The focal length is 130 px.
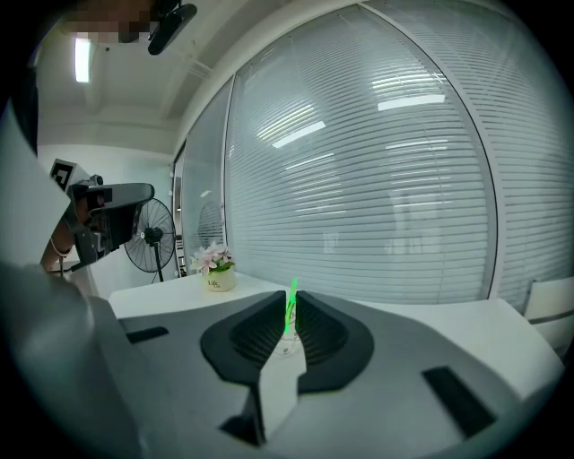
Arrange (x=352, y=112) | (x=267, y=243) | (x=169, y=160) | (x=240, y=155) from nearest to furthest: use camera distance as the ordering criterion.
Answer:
(x=352, y=112) < (x=267, y=243) < (x=240, y=155) < (x=169, y=160)

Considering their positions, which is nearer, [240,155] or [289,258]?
[289,258]

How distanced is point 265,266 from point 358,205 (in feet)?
1.461

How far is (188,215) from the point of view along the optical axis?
1140 mm

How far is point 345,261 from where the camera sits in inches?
15.31

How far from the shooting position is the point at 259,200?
22.84 inches

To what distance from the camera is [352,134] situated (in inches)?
13.50

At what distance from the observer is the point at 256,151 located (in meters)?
0.581

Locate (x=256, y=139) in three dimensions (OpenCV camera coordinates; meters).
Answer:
(-0.161, -0.425, 0.579)

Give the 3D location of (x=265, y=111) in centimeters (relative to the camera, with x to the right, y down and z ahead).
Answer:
(-11.9, -56.6, 53.9)

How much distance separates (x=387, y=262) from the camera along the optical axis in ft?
1.052

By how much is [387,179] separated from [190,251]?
155.5cm

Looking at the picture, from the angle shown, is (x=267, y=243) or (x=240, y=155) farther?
(x=240, y=155)

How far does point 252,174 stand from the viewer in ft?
1.967

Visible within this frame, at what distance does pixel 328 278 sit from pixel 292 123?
59.1 cm

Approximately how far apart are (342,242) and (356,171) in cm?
21.3

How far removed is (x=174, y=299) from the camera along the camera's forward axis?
354 mm

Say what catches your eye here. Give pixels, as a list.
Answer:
- stick [291, 303]
- standing fan [148, 236]
